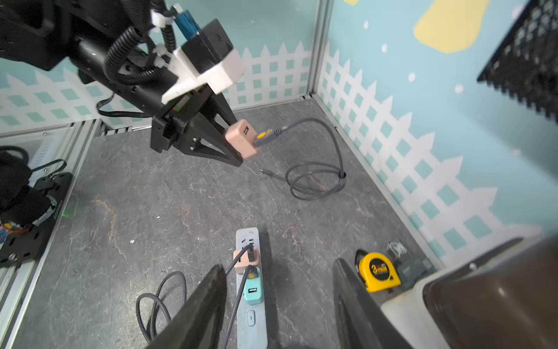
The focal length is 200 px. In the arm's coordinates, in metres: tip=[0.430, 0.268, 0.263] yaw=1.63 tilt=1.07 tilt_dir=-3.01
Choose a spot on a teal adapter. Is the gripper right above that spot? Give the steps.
Teal adapter: at (252, 286)
Spot straight below the gripper: (298, 302)
Gap right in the image ≈ -0.071 m
Gap up in the image ≈ 0.019 m
Image right, in the arm's axes = (cos(yaw), sin(yaw)) = (cos(1.63), sin(1.63)) = (-0.059, 0.998)
Image up, in the arm's axes = (-sin(yaw), cos(yaw)) = (-0.998, -0.059)
Move = gap right · image right + gap up · image up = -0.071 · (-0.059, 0.998) + 0.019 · (-0.998, -0.059) = (-0.015, -0.072) m
Target = tip + move = (0.430, 0.268) + (-0.015, -0.072) = (0.415, 0.196) m
Distance to move = √((-0.015)² + (-0.072)²) = 0.074 m
Lined up (within 0.02 m)? 0.074 ≥ 0.02, so no
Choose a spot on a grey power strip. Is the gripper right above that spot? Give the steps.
Grey power strip: at (250, 336)
Spot straight below the gripper: (298, 302)
Gap right in the image ≈ -0.072 m
Gap up in the image ≈ -0.040 m
Image right, in the arm's axes = (cos(yaw), sin(yaw)) = (cos(1.63), sin(1.63)) = (-0.059, 0.998)
Image up, in the arm's axes = (-sin(yaw), cos(yaw)) = (-0.998, -0.059)
Move = gap right · image right + gap up · image up = -0.072 · (-0.059, 0.998) + (-0.040) · (-0.998, -0.059) = (0.044, -0.069) m
Target = tip + move = (0.430, 0.268) + (0.044, -0.069) = (0.474, 0.199) m
Distance to move = √(0.044² + (-0.069)²) = 0.082 m
Lined up (within 0.02 m)? 0.082 ≥ 0.02, so no
